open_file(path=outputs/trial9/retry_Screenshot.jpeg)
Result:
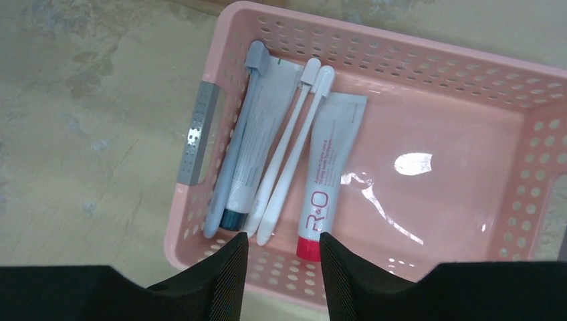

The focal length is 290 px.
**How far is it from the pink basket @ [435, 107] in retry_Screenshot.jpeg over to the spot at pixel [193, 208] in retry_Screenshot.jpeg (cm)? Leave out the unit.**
24.3

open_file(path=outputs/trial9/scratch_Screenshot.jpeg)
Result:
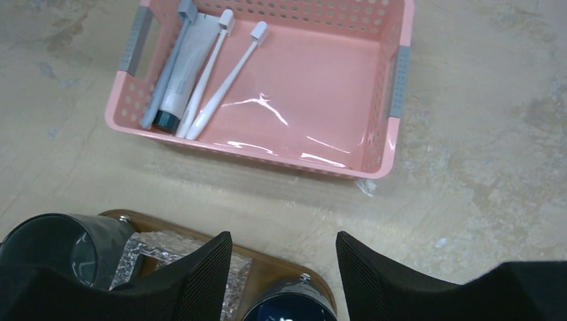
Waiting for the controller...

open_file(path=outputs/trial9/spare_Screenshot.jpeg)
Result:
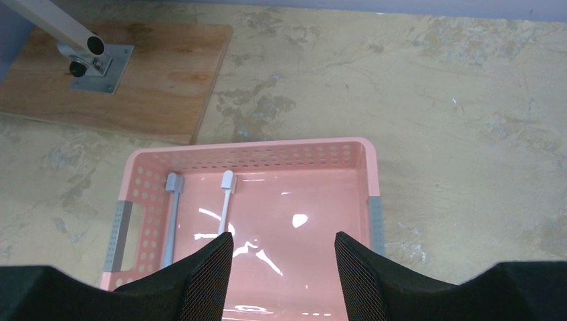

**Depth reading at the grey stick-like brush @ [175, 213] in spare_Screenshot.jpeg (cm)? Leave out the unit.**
40.5

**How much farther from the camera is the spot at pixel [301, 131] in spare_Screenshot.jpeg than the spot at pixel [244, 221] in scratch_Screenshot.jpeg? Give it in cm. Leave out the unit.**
6.2

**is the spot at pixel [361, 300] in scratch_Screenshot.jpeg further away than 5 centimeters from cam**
Yes.

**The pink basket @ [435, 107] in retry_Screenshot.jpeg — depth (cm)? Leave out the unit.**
28.2

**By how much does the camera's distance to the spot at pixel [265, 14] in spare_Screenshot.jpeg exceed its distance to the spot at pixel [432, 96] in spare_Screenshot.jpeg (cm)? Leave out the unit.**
10.4

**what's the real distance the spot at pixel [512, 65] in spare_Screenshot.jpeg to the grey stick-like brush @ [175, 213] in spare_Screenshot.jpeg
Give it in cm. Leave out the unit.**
50.6

